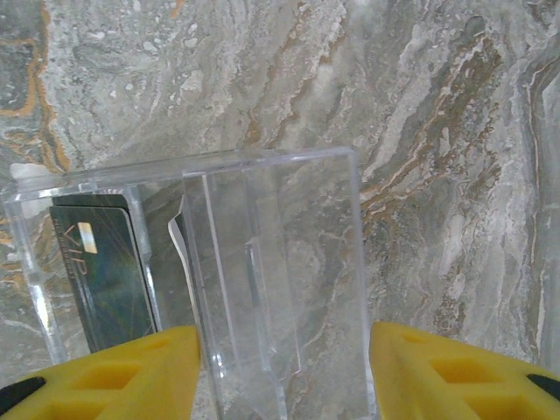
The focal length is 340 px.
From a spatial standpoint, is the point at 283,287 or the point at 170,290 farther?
the point at 283,287

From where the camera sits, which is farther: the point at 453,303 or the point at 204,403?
the point at 453,303

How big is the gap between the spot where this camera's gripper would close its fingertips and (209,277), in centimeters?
7.8

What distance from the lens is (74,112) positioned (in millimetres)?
134

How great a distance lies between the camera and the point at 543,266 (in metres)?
0.245

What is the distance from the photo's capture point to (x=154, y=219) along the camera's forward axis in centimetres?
14.9

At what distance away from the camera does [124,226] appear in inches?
4.14

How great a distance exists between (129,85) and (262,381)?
158mm

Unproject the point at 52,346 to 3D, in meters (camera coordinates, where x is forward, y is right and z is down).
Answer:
(0.145, -0.098, 0.058)

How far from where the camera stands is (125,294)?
4.65 inches

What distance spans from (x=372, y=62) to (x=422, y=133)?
4.9cm

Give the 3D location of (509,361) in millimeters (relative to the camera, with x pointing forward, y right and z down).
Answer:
(67, 45, 30)

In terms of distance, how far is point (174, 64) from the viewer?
0.469ft

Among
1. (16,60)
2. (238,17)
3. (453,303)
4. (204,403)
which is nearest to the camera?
(16,60)

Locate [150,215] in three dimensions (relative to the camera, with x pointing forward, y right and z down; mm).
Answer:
(148, -57, 2)

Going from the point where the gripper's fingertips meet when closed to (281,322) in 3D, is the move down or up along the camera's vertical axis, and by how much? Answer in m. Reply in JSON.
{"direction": "down", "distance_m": 0.024}

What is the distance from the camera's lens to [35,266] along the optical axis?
137mm

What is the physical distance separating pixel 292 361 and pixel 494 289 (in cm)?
15.0

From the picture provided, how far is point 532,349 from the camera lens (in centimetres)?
25.7

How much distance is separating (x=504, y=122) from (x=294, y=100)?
0.140m

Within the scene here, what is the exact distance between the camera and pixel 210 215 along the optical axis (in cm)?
15.8

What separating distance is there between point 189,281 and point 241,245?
2.9 centimetres

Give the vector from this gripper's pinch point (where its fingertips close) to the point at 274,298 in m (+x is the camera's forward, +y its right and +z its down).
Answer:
(0.083, -0.005, 0.010)

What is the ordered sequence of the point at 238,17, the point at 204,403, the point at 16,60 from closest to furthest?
1. the point at 16,60
2. the point at 238,17
3. the point at 204,403

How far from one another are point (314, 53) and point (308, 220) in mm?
81

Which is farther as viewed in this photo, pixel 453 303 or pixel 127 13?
pixel 453 303

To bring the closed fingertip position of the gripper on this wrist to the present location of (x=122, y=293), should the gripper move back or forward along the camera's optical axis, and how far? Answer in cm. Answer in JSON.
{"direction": "forward", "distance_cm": 2.5}
